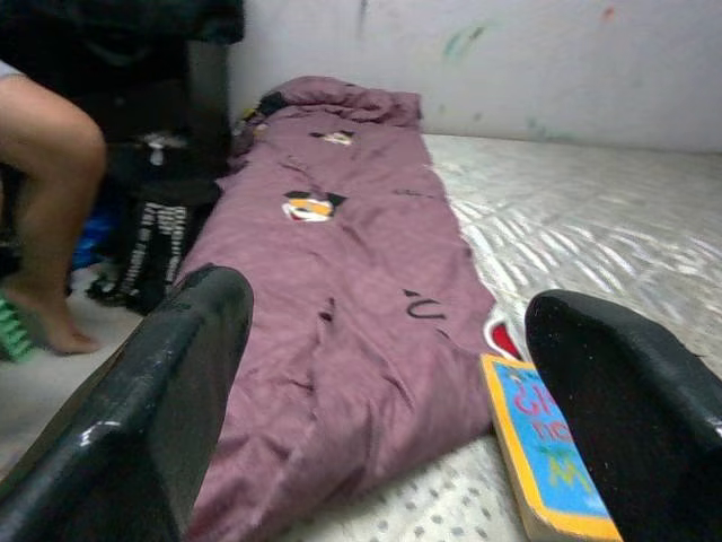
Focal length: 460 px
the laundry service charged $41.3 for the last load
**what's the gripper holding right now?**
nothing, the jaws are open

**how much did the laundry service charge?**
$41.3

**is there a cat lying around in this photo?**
no

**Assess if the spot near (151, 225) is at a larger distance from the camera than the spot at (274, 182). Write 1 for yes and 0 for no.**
1

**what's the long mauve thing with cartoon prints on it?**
a blanket or quilt

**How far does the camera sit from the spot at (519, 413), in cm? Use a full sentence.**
The spot at (519, 413) is at a depth of 39.9 cm.

